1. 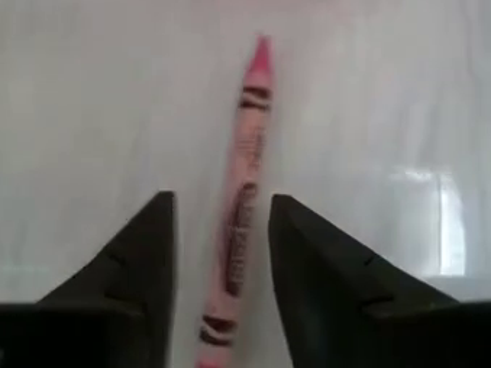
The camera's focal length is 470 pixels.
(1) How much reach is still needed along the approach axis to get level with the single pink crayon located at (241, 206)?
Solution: 20 mm
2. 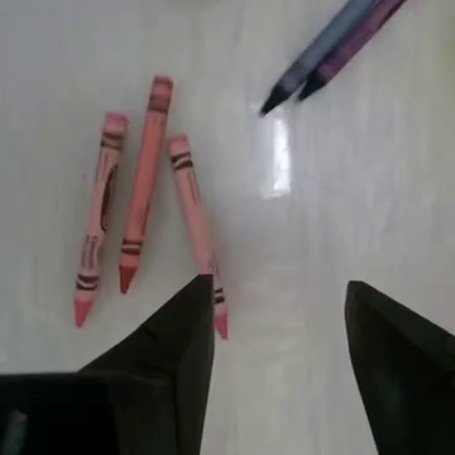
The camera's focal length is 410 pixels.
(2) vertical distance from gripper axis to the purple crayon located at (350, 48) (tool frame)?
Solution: 70 mm up
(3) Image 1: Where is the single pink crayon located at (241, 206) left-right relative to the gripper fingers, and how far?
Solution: 7 mm right
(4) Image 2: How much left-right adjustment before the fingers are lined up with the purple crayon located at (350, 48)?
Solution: 48 mm right
